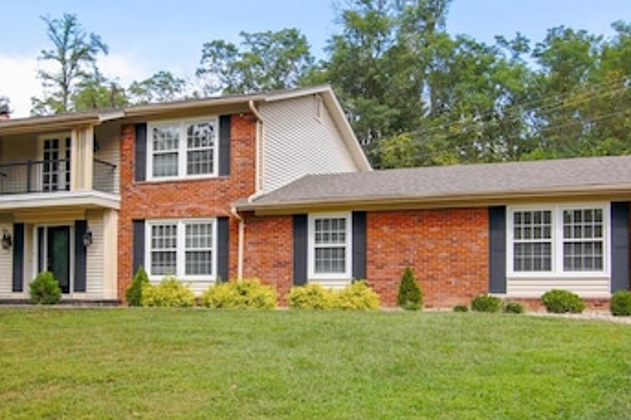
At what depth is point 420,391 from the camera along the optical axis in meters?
6.81

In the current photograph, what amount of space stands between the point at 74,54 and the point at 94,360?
34527 millimetres

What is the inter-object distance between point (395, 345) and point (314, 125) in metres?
12.8

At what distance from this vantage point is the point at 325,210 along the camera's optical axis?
56.8 ft

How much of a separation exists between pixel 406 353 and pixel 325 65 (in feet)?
108

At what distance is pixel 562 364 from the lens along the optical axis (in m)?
8.09

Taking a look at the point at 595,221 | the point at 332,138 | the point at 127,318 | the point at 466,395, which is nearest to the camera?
the point at 466,395

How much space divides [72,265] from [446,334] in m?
12.4

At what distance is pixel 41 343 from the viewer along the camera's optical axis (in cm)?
1001

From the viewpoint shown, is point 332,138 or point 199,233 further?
point 332,138

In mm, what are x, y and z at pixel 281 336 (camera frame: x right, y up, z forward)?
(-459, -1680, 10159)

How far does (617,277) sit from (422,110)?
80.8ft

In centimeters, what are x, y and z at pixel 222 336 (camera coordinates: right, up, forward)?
(-125, -169, 1019)

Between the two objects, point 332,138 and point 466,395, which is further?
point 332,138

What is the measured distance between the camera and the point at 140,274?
1773 cm

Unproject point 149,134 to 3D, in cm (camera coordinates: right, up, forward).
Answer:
(-419, 190, 1899)

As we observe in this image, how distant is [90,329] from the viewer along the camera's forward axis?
1135cm

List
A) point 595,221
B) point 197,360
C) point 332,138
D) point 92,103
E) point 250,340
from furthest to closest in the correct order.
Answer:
point 92,103 → point 332,138 → point 595,221 → point 250,340 → point 197,360

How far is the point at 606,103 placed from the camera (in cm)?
3583

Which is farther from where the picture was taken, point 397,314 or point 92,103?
point 92,103

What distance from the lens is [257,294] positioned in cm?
1591

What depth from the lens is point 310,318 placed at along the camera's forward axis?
12116 millimetres

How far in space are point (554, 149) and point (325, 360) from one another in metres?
30.0
